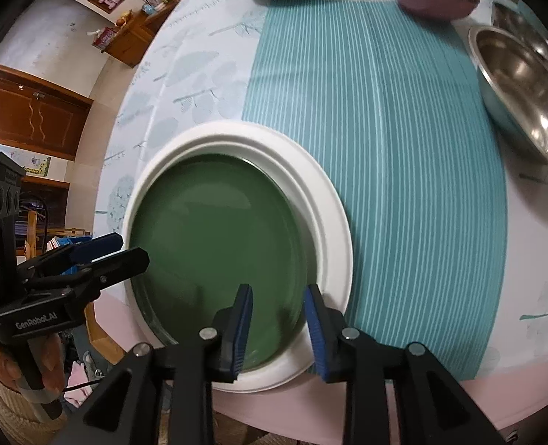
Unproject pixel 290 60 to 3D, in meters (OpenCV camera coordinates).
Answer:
(0.015, -0.155, 0.173)

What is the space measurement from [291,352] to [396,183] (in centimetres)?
13.5

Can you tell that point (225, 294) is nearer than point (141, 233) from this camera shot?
Yes

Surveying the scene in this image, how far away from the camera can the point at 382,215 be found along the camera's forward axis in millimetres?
138

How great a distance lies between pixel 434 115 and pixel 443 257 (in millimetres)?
107

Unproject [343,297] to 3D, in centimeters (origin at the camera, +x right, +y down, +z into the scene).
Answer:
(4.1, 4.4, 12.4)

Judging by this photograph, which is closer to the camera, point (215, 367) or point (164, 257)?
point (215, 367)

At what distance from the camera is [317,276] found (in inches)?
5.30

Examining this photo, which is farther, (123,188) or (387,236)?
(123,188)

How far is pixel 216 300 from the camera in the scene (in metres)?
0.161

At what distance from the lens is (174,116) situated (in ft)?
0.709

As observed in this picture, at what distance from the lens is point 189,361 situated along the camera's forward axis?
0.201 feet

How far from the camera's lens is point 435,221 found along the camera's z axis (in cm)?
12.5

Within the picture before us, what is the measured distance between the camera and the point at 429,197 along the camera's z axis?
0.127 m

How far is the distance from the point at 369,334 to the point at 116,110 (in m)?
2.552

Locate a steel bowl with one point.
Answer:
[526,100]

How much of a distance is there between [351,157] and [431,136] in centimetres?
6.7

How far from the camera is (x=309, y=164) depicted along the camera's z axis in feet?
0.459

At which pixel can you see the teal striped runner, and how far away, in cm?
[387, 133], 14.0 cm
